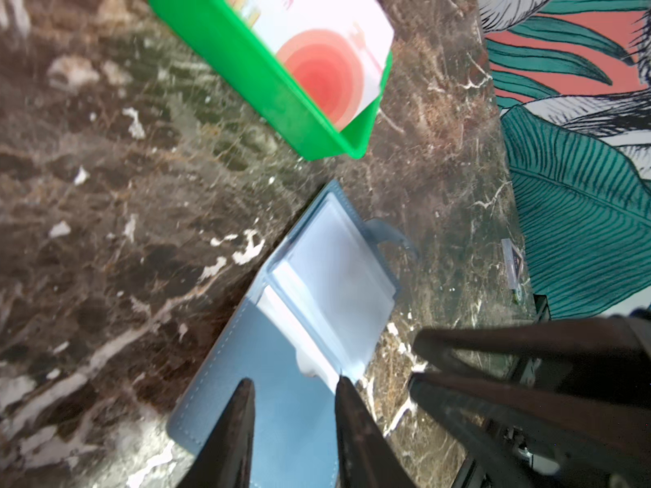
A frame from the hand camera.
In camera coordinates, the surface at (96, 71) has a depth of 9.7 centimeters.
The distance from the camera to the surface at (29, 386) comes out to 7.8 centimeters.
The estimated distance from the surface at (198, 230) to the surface at (96, 71) is 7.2 centimeters.
The direct distance between the surface at (418, 125) and the surface at (29, 386) works out to 33.0 centimeters.
The surface at (341, 256) sits 18.8 centimeters from the camera.
The surface at (418, 125) lies at roughly 29.6 centimeters from the camera.
The distance separating the surface at (285, 25) and the surface at (112, 202) is roughly 10.9 centimeters.
